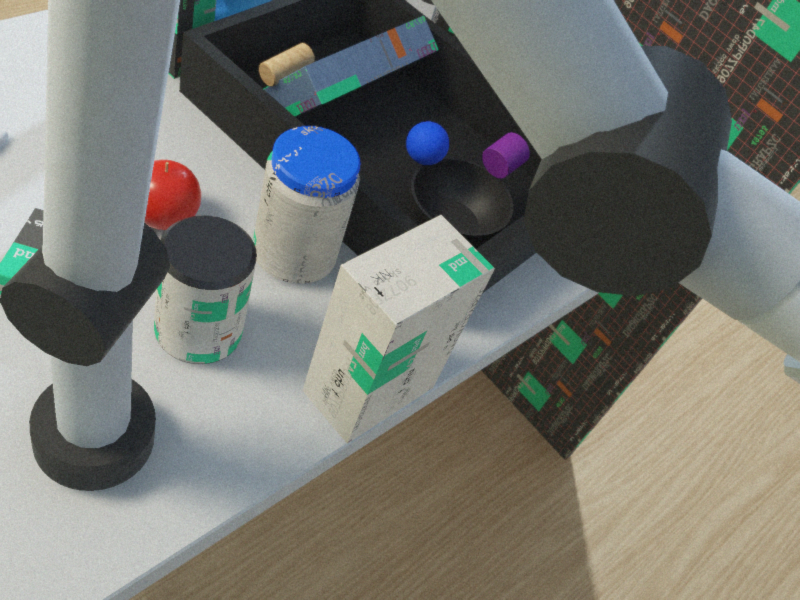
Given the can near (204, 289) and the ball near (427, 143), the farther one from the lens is the ball.
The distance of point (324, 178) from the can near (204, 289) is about 141 mm.
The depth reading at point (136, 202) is 451 mm.
